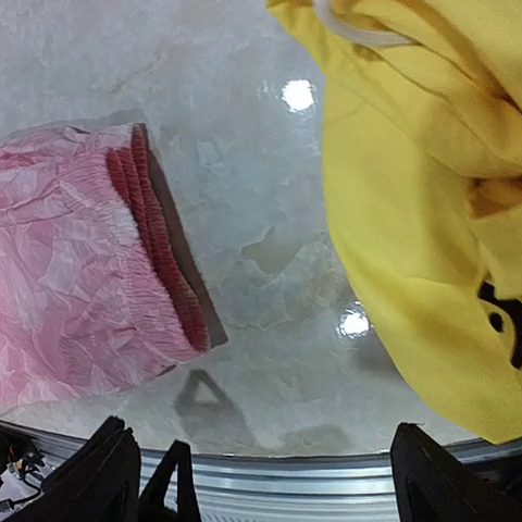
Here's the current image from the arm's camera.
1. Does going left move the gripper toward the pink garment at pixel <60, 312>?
yes
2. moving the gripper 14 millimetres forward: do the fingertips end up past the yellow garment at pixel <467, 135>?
no
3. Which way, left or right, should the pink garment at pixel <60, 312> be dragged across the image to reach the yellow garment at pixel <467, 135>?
right
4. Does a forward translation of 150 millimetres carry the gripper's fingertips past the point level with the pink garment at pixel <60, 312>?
no
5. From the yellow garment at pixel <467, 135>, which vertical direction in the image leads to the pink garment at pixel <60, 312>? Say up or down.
down
